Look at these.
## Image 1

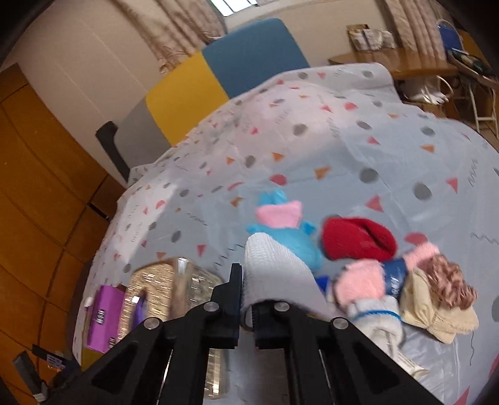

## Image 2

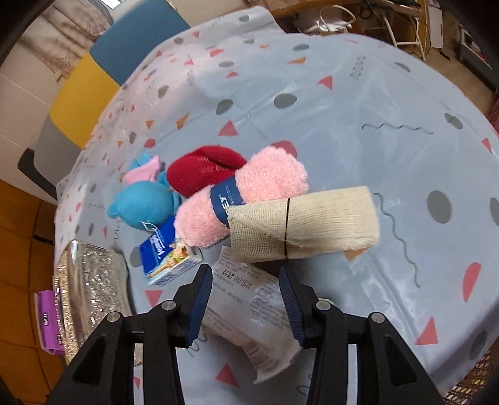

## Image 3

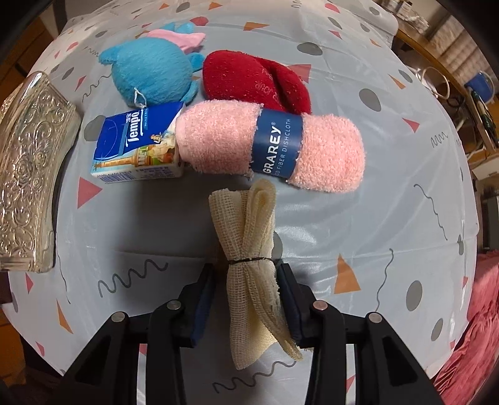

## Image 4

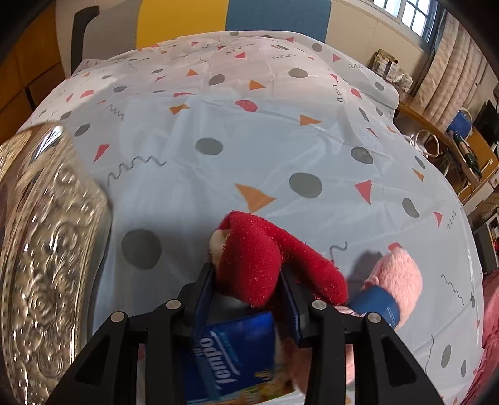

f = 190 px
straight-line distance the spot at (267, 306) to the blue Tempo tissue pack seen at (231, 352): 34 mm
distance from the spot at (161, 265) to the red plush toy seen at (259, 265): 70 mm
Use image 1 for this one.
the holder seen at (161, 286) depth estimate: 188 mm
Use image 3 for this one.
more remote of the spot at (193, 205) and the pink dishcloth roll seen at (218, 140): The spot at (193, 205)
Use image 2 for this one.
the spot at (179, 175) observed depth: 198 mm
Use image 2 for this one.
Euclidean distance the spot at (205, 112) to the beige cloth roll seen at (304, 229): 250 mm
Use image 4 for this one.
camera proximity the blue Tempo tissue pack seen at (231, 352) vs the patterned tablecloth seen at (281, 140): The blue Tempo tissue pack
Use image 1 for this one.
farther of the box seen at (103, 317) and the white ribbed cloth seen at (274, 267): The box
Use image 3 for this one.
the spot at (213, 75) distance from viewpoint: 228 mm
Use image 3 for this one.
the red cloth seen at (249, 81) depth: 223 mm
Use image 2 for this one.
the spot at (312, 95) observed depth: 193 mm
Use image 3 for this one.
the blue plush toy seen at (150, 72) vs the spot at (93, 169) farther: The spot at (93, 169)
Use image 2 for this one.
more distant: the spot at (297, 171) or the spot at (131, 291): The spot at (131, 291)
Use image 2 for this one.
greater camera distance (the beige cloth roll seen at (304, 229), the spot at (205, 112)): The spot at (205, 112)
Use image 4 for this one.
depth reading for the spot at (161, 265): 119 mm
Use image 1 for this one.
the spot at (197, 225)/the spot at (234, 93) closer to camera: The spot at (197, 225)
